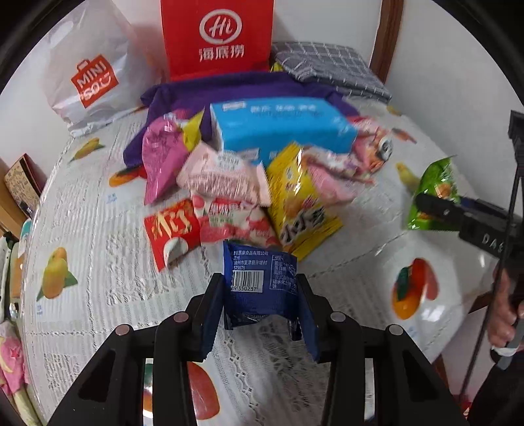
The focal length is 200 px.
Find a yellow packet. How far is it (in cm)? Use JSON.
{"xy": [301, 219], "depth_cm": 15.1}
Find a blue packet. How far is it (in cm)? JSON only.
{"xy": [261, 284], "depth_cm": 10.4}
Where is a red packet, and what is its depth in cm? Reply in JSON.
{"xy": [173, 229], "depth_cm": 14.7}
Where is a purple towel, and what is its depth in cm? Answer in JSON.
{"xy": [188, 96], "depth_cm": 33.2}
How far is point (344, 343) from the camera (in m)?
0.057
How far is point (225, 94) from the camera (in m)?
0.338
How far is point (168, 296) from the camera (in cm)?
14.2
